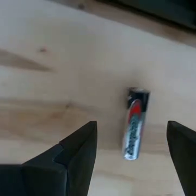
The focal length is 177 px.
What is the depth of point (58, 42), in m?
0.105
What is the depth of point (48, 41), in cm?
10.3
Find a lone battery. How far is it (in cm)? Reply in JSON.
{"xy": [134, 123], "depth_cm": 12.0}
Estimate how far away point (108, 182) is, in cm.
13.9
